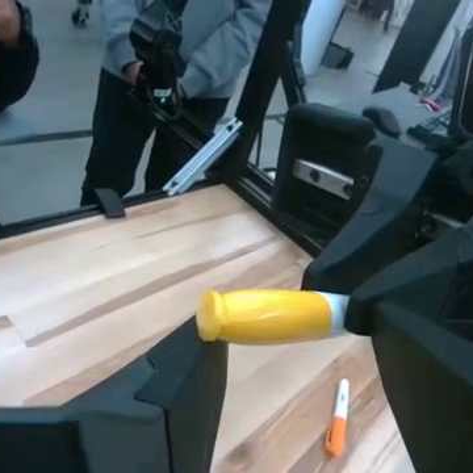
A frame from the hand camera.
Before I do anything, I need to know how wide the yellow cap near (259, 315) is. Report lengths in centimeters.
1.2 centimeters
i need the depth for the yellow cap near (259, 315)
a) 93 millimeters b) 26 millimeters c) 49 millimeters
a
